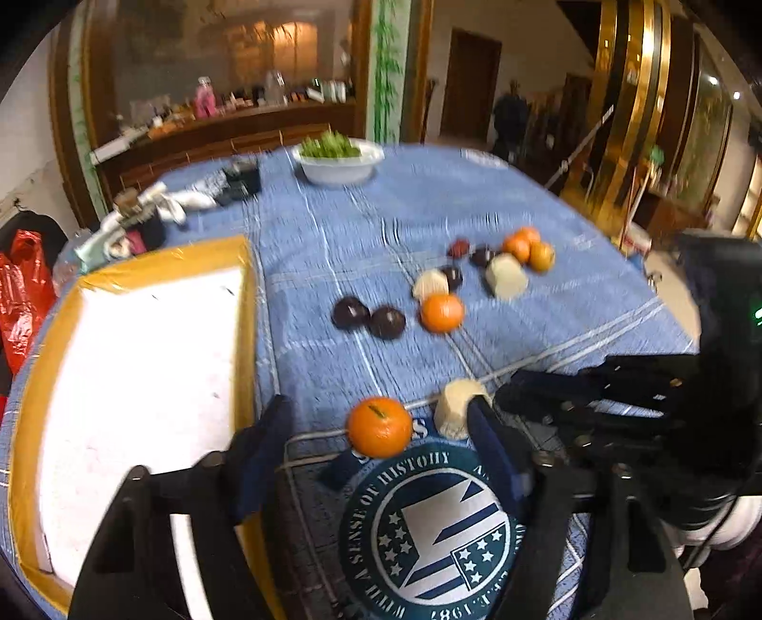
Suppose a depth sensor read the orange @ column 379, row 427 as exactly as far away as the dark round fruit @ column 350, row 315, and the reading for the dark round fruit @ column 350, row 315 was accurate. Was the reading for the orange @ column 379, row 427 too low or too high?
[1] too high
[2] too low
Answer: 1
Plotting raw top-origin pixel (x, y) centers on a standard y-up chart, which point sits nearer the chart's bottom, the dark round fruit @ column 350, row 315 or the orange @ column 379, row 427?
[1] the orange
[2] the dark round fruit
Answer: 2
